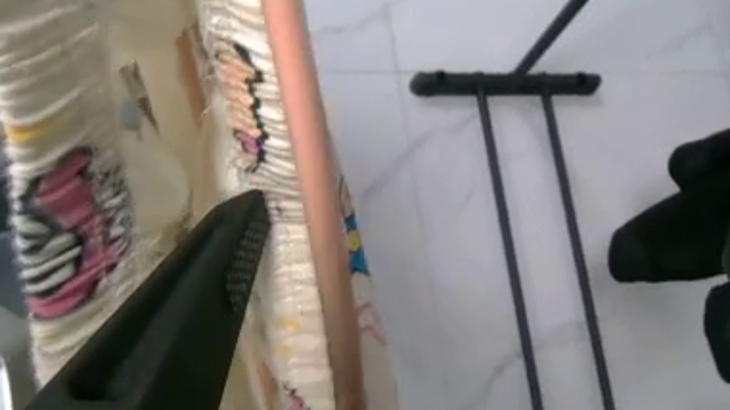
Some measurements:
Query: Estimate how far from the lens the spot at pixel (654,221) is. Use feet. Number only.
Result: 2.5
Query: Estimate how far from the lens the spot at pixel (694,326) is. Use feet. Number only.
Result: 3.8
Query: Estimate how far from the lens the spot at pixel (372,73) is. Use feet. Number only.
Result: 4.0
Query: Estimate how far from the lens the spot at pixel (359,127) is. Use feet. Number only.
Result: 3.9
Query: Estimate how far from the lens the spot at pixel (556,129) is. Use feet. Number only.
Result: 4.1
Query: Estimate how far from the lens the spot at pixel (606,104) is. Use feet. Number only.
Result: 4.3
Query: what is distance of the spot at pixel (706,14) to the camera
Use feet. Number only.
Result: 4.6
